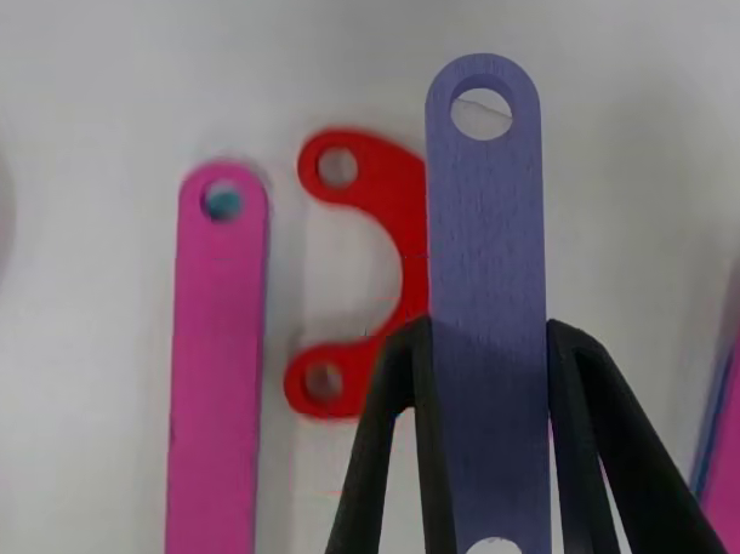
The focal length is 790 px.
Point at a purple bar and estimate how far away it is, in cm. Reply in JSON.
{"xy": [484, 227], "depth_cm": 11.9}
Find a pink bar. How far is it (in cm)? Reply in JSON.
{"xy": [214, 432], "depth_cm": 18.0}
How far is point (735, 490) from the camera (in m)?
0.19
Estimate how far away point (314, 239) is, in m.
0.19
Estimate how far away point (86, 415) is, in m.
0.19
